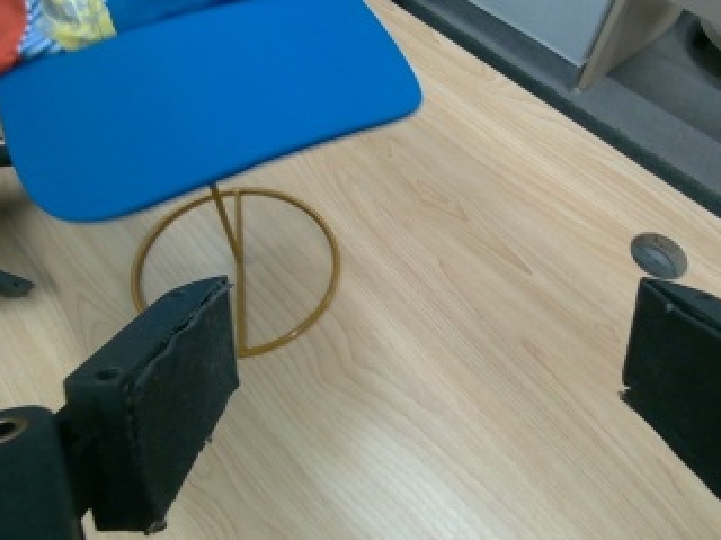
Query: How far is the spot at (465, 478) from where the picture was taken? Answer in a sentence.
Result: The camera is separated from the spot at (465, 478) by 30.7 cm.
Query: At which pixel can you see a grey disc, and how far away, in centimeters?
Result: (659, 255), 40.8 cm
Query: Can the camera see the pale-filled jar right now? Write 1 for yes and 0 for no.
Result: 0
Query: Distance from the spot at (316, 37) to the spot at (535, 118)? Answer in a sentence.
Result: In the real scene, the spot at (535, 118) and the spot at (316, 37) are separated by 39.7 cm, point to point.
